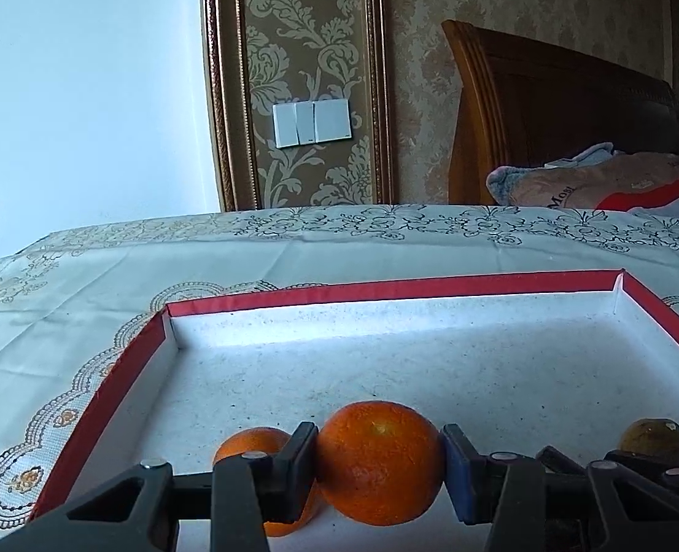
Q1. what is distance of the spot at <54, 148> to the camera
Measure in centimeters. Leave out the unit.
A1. 72.8

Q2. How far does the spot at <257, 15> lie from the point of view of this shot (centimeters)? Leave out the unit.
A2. 79.1

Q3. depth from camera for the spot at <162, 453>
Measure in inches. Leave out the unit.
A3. 8.1

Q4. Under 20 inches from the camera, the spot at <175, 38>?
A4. No

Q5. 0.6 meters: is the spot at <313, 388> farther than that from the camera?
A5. No

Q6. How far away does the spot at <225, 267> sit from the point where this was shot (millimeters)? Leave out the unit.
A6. 436

